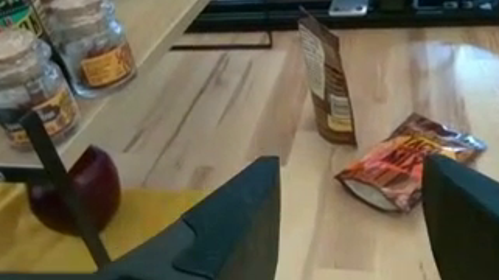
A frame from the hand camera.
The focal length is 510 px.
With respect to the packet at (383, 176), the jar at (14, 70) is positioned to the left in the frame.
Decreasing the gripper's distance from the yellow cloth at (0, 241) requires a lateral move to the left.
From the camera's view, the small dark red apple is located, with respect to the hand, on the left.
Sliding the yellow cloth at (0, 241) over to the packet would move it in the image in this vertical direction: up.
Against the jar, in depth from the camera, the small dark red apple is farther.
